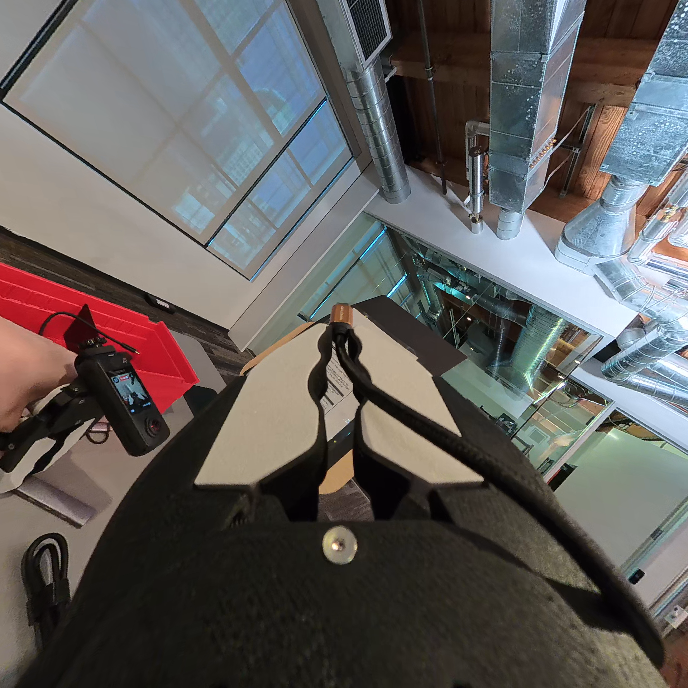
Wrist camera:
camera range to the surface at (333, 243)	361 cm
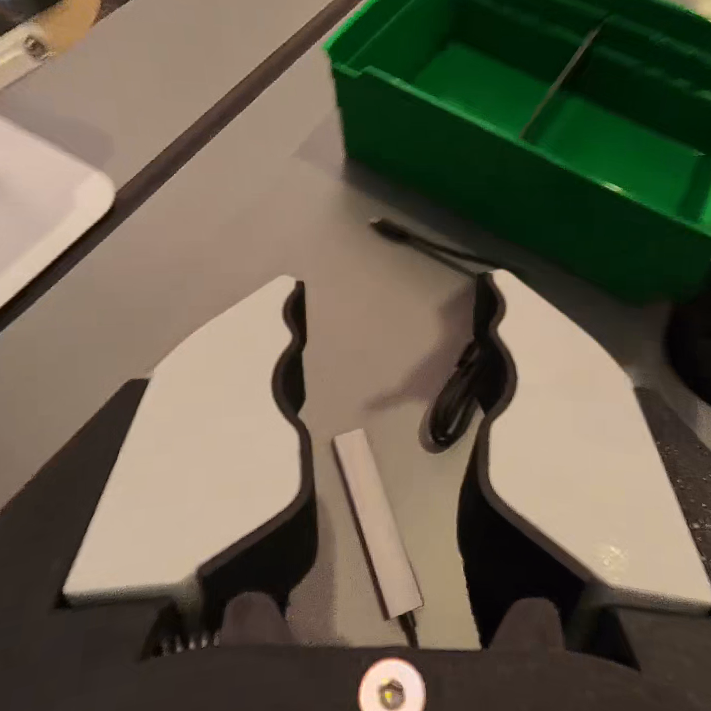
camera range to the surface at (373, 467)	33 cm
